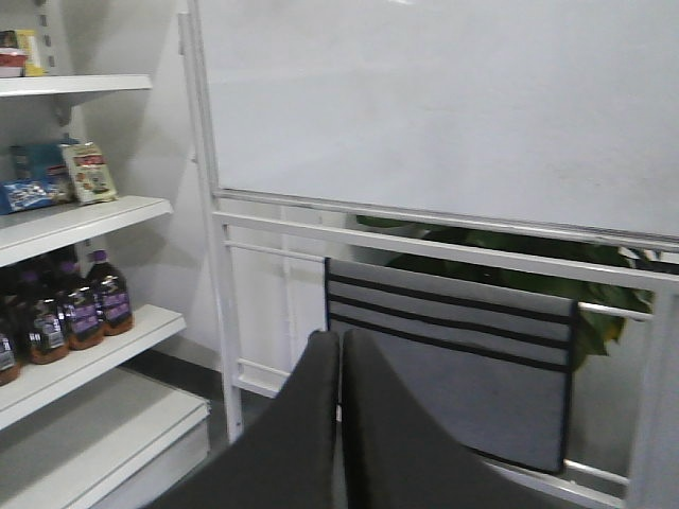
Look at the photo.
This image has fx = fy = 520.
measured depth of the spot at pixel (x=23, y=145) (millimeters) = 1282
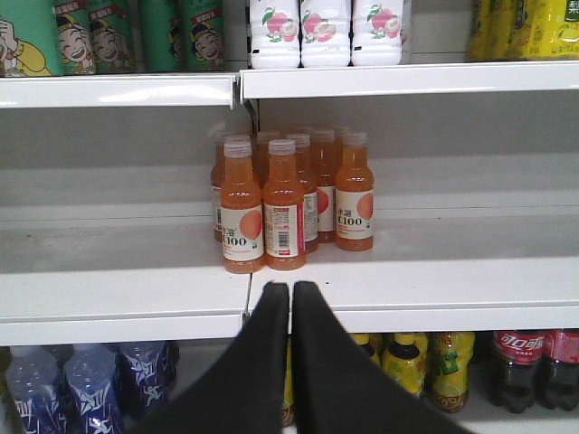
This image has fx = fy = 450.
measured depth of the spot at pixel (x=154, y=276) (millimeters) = 679
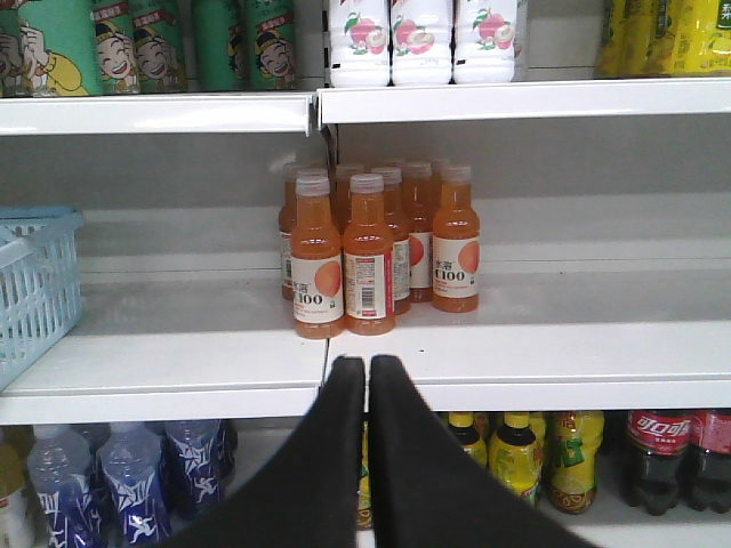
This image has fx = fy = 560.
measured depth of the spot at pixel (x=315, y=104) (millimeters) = 514
